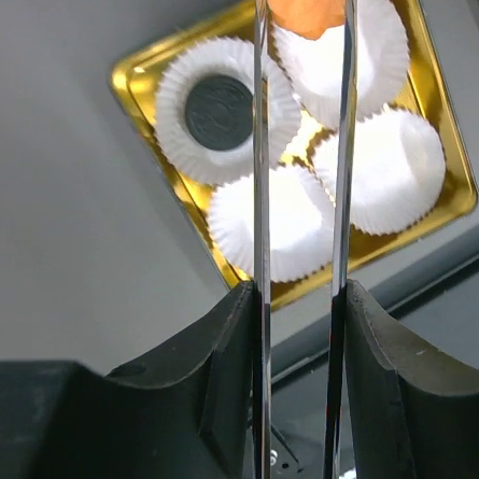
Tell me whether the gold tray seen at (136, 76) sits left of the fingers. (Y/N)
Y.
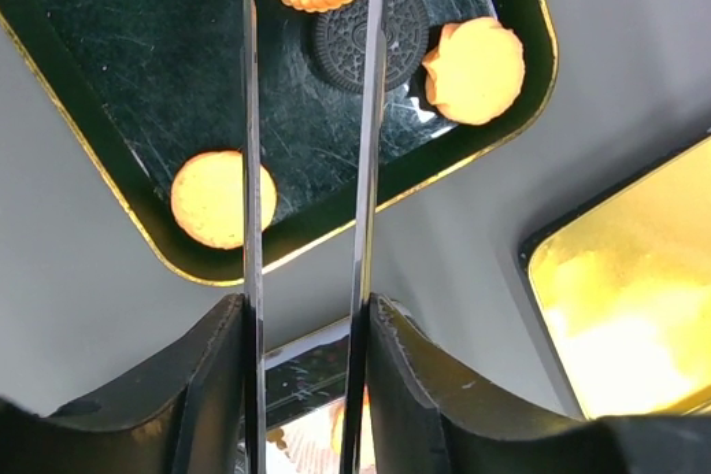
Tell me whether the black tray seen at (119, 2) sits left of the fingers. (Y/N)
Y.
